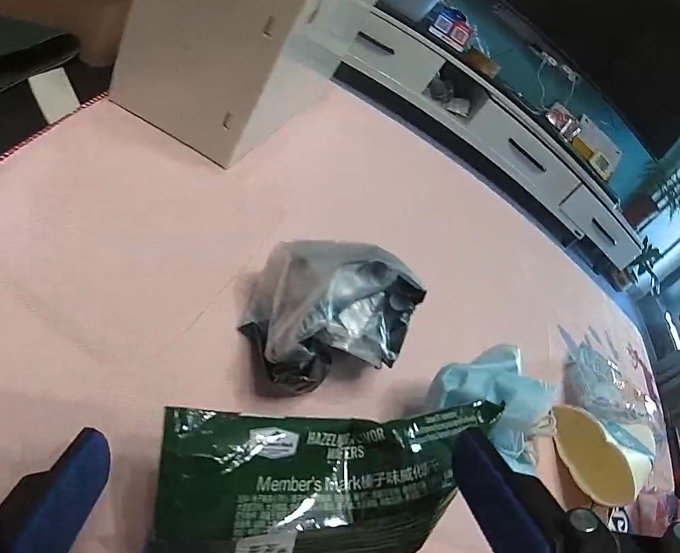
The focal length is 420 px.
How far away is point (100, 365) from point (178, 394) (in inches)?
1.24

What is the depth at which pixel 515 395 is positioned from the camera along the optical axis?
175 millimetres

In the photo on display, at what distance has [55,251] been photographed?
0.148 m

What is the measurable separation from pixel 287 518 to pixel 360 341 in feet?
0.263

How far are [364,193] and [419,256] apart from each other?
0.194 ft

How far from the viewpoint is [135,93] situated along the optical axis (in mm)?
218

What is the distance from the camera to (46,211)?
156 millimetres

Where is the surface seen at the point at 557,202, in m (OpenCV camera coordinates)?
(1.069, -0.375, 1.840)

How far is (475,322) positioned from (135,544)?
0.788ft

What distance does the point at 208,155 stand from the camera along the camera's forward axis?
23.2 centimetres

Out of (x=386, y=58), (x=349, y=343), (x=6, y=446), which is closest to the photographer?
(x=6, y=446)

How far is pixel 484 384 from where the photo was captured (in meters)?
0.178

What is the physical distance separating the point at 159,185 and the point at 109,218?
3.8 centimetres

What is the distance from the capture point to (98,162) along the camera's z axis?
18.9 centimetres

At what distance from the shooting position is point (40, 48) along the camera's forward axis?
7.98 inches

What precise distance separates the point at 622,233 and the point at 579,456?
85.74 inches

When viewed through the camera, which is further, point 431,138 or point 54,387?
point 431,138

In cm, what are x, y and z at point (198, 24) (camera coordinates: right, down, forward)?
(-6.8, -13.4, 18.4)

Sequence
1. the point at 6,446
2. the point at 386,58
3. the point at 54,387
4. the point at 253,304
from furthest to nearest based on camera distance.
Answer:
1. the point at 386,58
2. the point at 253,304
3. the point at 54,387
4. the point at 6,446

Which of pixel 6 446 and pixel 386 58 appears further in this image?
pixel 386 58

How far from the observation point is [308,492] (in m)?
0.099

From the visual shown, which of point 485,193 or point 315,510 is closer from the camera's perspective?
point 315,510

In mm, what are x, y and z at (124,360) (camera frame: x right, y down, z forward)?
(-79, 30, 139)
